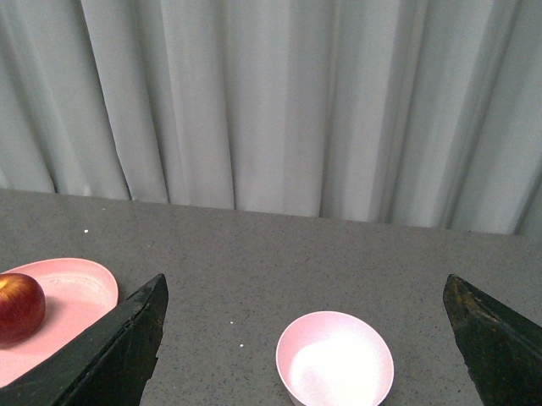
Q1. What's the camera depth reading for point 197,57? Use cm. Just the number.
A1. 53.8

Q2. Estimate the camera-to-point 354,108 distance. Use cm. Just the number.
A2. 58.0

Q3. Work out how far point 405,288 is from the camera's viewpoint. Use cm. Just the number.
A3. 50.7

